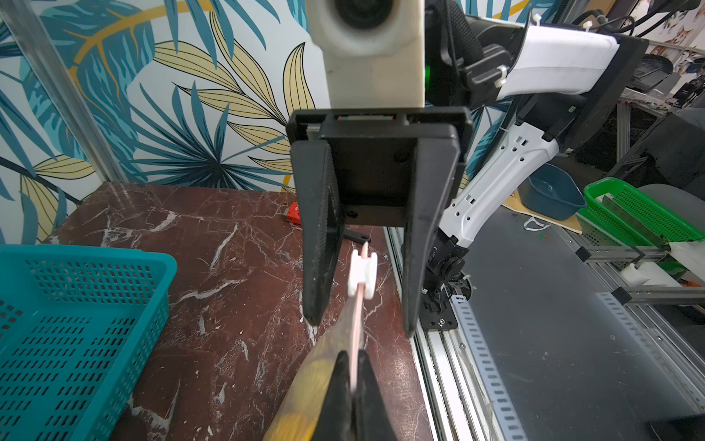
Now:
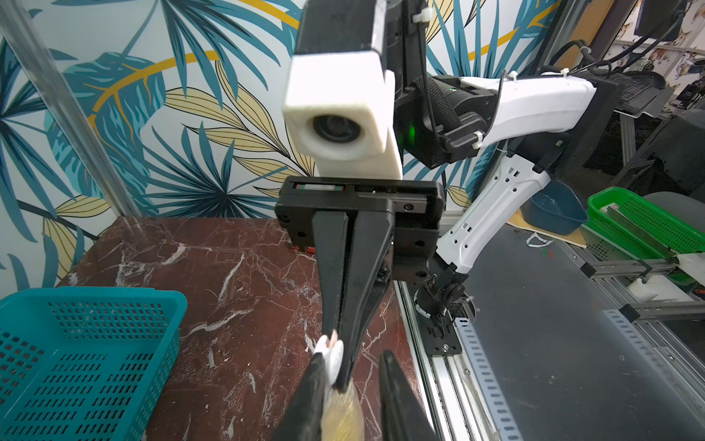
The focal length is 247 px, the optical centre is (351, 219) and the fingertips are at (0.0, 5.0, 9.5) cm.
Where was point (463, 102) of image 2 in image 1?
[488, 30]
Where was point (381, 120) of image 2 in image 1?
out of view
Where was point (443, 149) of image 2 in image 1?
[463, 86]
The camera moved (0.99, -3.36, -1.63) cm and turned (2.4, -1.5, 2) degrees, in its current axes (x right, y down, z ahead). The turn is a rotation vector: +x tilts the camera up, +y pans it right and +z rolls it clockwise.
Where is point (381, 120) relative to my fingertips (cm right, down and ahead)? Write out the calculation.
In image 1: out of view, so can't triangulate
Depth ≈ 8.3 cm
Right of the camera ≈ 1.0 cm
Down from the camera ≈ -3.1 cm
Offset = (right, down, depth) - fingertips = (1.0, -3.1, 8.3) - (0.0, 5.0, 9.5) = (1.0, -8.1, -1.2) cm
Would the fingertips close on that exact spot? no
